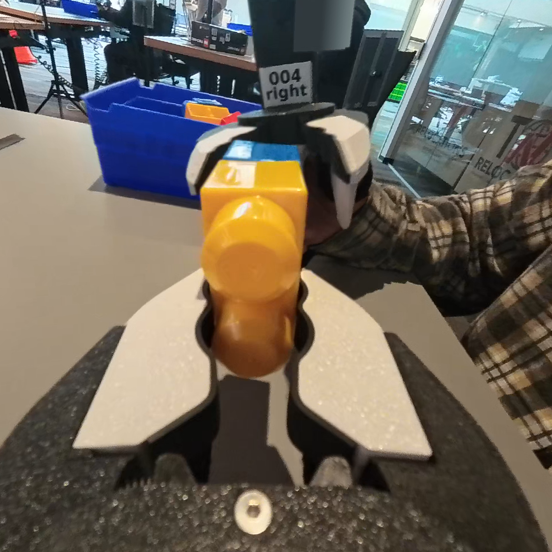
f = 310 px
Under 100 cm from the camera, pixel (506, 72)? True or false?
False
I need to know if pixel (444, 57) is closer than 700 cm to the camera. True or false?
True
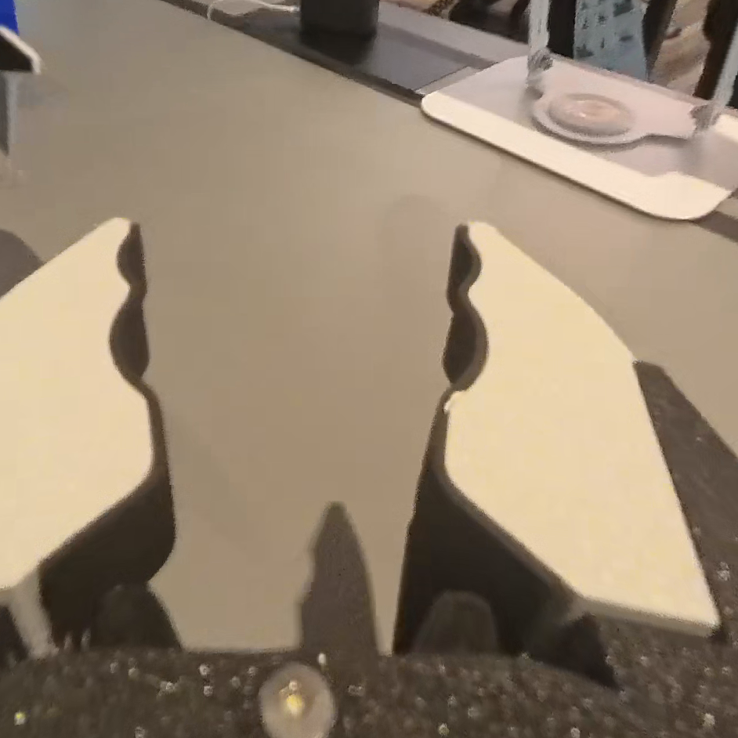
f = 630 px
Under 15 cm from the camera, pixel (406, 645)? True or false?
False
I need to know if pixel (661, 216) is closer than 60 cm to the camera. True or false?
True
